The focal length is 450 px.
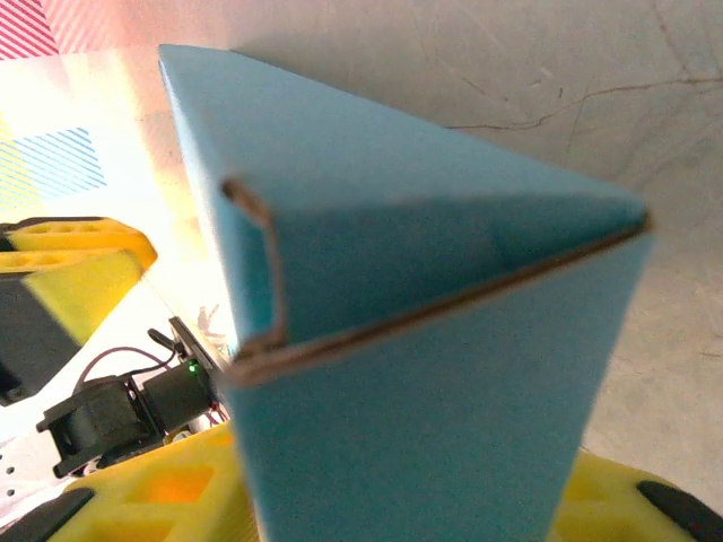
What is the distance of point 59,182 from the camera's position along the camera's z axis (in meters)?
0.601

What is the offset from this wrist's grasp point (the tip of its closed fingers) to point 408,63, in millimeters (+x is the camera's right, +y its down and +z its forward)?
(12, -89, 22)

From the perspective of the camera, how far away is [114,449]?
0.408 m

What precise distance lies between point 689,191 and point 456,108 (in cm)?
5.3

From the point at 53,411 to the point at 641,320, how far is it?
48.1cm

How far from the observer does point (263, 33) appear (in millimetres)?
161

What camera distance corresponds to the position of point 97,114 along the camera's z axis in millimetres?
457

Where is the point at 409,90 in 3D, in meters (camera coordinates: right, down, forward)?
(0.014, -0.048, 0.118)

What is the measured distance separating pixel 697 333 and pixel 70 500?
110 millimetres

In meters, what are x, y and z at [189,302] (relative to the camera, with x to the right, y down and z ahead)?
(-0.170, 0.030, 0.450)

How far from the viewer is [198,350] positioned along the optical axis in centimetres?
49.9

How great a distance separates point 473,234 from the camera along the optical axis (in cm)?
4.9

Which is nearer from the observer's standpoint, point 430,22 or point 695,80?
point 695,80

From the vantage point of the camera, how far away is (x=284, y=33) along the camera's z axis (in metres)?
0.151

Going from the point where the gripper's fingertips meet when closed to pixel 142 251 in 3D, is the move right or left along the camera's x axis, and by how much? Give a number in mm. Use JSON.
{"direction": "left", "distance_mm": 101}

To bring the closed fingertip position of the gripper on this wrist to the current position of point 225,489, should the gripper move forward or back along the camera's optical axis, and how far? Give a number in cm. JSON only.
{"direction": "back", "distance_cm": 2.9}

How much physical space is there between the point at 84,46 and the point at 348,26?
15.04 inches

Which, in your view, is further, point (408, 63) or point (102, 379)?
point (102, 379)

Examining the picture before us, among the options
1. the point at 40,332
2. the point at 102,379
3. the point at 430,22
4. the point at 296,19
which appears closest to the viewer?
the point at 430,22

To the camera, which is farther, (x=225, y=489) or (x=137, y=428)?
(x=137, y=428)

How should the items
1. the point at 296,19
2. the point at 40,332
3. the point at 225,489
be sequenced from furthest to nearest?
1. the point at 40,332
2. the point at 296,19
3. the point at 225,489

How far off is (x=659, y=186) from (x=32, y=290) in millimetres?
199

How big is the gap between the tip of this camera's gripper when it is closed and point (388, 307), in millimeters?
55

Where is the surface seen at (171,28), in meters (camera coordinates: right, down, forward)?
(-0.095, -0.125, 0.225)

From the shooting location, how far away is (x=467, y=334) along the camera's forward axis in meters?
0.048

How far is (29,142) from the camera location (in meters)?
0.562

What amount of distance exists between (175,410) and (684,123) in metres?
0.482
